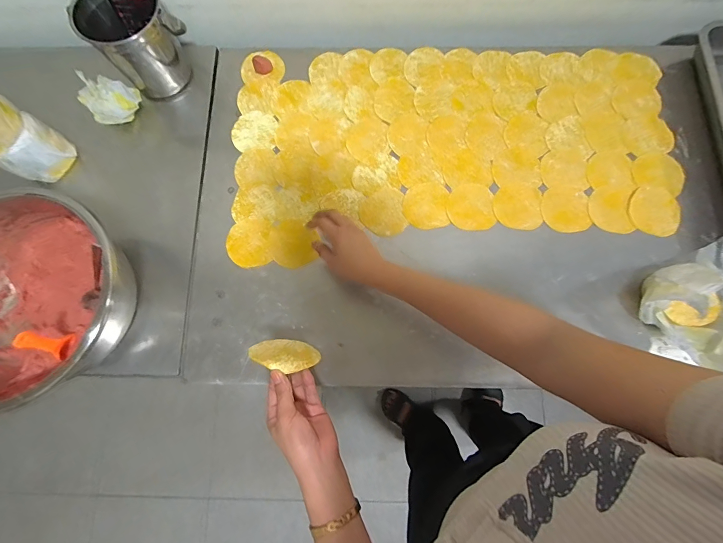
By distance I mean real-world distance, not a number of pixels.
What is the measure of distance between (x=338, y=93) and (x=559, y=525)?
0.666 m

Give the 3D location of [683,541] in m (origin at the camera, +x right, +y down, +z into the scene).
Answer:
(0.152, 0.127, 0.168)

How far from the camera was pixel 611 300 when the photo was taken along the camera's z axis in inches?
21.75

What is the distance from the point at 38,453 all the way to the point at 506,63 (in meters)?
1.851

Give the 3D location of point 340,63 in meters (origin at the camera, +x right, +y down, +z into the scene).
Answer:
(-0.038, -0.385, 0.662)

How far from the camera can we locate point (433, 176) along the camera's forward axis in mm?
612

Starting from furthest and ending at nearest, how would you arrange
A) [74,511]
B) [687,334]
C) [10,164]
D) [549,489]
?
1. [74,511]
2. [10,164]
3. [687,334]
4. [549,489]

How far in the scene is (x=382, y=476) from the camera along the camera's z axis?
1223 mm

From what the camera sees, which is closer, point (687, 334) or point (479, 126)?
point (687, 334)

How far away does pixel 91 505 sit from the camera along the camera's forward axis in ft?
4.099

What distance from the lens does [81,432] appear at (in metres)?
1.298

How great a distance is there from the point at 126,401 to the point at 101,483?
27.9 cm

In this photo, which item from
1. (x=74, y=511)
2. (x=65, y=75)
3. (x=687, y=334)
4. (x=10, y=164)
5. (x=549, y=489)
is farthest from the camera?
(x=74, y=511)

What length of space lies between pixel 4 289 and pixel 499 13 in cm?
99.5

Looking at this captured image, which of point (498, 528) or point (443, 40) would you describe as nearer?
point (498, 528)

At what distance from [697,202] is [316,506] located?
72.4cm

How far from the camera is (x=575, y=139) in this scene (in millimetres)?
612

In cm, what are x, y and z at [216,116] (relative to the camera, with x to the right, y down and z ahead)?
(-26.2, -28.0, 64.9)

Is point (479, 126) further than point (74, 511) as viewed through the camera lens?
No

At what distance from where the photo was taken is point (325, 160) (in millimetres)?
626

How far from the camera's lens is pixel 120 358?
57.8cm

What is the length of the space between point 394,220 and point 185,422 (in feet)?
3.756

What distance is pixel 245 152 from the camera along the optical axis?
0.627 meters
